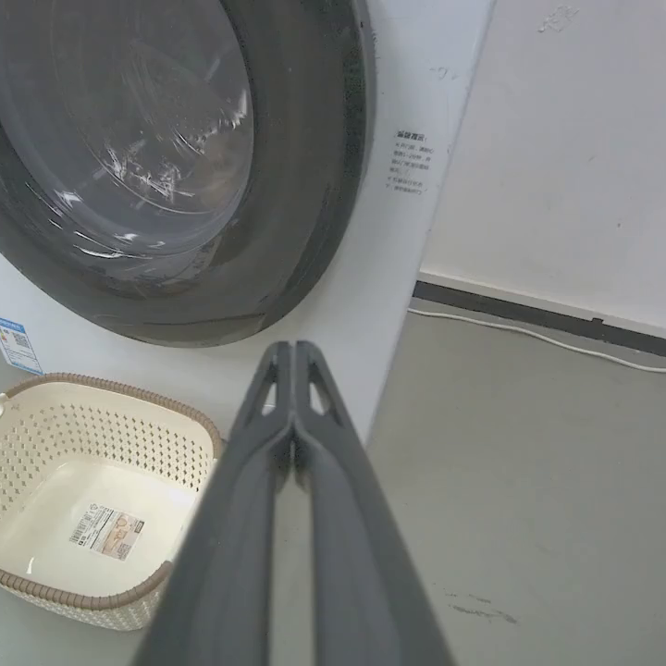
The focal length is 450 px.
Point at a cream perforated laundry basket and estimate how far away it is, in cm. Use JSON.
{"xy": [55, 507], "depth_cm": 60.2}
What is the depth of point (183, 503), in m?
0.614
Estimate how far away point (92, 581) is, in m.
0.533
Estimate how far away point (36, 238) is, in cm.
51.1
